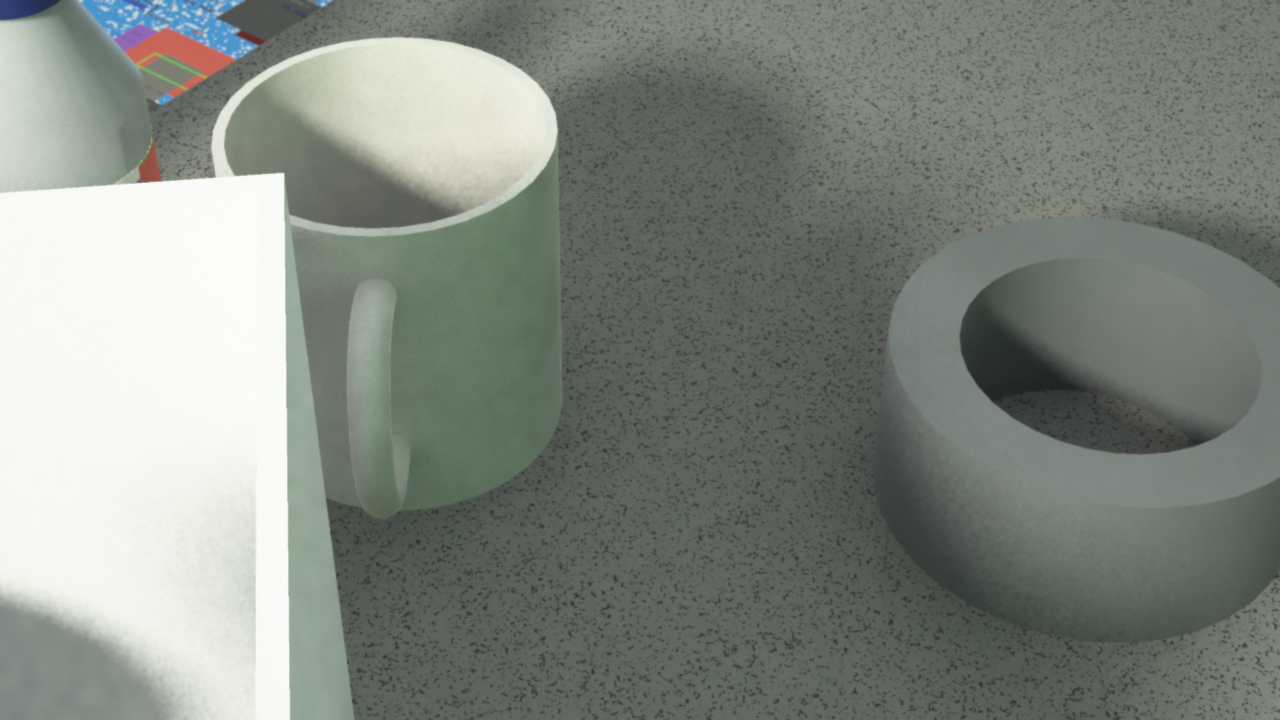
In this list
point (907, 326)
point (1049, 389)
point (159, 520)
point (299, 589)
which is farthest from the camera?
point (1049, 389)

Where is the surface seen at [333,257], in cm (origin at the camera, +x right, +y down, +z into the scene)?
(-7.3, -2.4, 48.2)

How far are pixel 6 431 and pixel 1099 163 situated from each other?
1.288 feet

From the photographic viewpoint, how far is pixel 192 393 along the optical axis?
0.39m

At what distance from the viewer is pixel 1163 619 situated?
50.2 cm

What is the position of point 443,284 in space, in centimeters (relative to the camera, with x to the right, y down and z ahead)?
(-4.8, -1.8, 49.1)

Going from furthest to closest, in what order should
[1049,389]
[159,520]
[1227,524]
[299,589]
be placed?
[1049,389] > [1227,524] > [159,520] > [299,589]

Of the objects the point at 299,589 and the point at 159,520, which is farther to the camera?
the point at 159,520

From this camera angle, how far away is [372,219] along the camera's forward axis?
576mm

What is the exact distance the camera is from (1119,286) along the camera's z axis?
549 mm

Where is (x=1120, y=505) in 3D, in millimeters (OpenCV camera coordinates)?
(113, 34, 475)

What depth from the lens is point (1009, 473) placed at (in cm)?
48.2

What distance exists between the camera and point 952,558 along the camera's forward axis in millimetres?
511

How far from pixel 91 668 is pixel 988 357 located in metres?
0.26

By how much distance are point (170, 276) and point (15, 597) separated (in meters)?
0.09

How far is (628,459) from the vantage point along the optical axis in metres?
0.55

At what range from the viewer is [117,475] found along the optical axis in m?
0.40

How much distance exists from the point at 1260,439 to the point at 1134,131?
205 millimetres

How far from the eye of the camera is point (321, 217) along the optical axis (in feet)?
1.86

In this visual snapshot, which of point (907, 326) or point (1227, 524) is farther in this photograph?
point (907, 326)

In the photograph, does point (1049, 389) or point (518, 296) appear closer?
point (518, 296)

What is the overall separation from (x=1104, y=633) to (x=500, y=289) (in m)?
0.17

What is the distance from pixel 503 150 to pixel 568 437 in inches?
3.18
